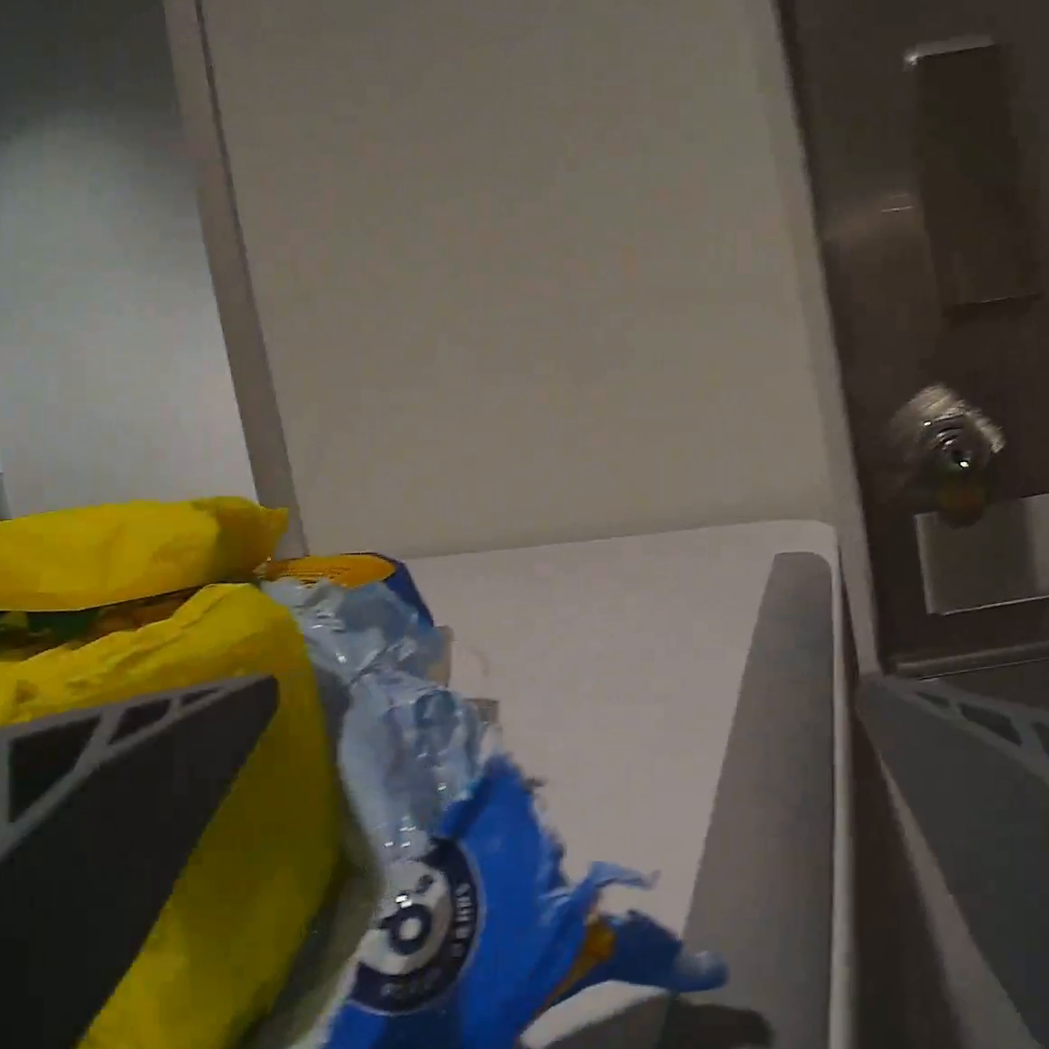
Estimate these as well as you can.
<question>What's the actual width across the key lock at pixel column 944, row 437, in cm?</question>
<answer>3.8 cm</answer>
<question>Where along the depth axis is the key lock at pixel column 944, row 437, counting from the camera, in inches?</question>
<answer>11.0 in</answer>
